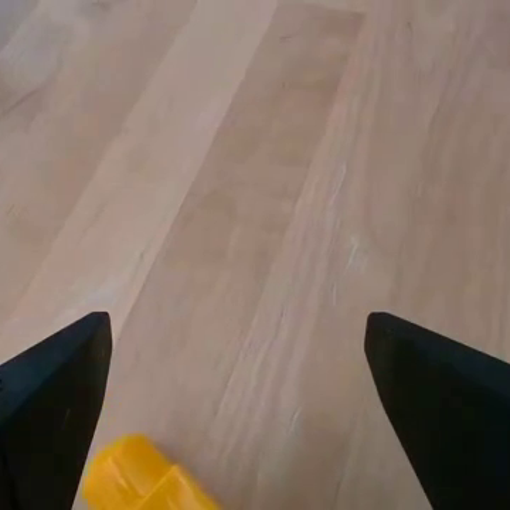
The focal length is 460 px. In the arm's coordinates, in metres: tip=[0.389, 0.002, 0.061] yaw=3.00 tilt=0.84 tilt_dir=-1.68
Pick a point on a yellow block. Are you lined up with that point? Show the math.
Yellow block: pixel (135, 480)
Spot straight below the gripper: (230, 398)
Offset right in the image ≈ -0.031 m
Offset up in the image ≈ -0.028 m
Image right, in the arm's axes = (cos(yaw), sin(yaw)) = (cos(3.00), sin(3.00)) = (-0.990, 0.141)
Image up, in the arm's axes = (-sin(yaw), cos(yaw)) = (-0.141, -0.990)
Move = offset right × image right + offset up × image up = -0.031 × (-0.990, 0.141) + (-0.028) × (-0.141, -0.990) = (0.035, 0.023) m
New position = tip + move = (0.389, 0.002) + (0.035, 0.023) = (0.424, 0.025) m
Distance to move = √(0.035² + 0.023²) = 0.042 m
Lined up (within 0.02 m)? 0.042 ≥ 0.02, so no
